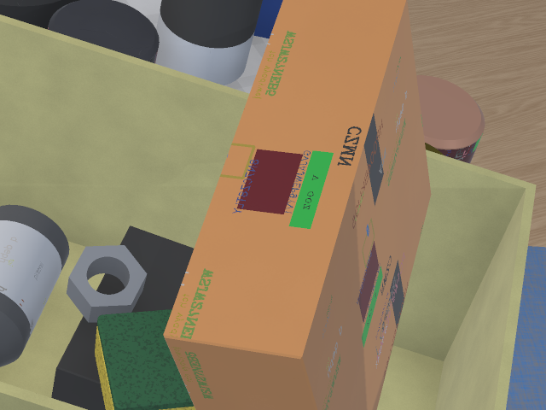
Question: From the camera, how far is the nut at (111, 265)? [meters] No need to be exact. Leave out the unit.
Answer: 0.81

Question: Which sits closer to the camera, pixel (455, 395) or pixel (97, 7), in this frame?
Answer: pixel (455, 395)

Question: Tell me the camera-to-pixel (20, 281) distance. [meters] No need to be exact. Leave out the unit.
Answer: 0.84

